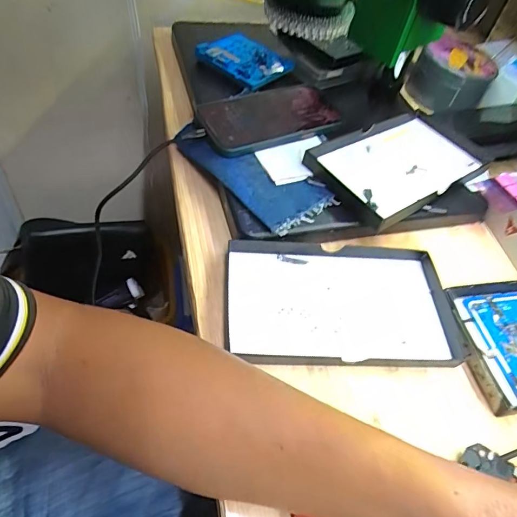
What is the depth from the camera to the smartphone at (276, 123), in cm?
43.2
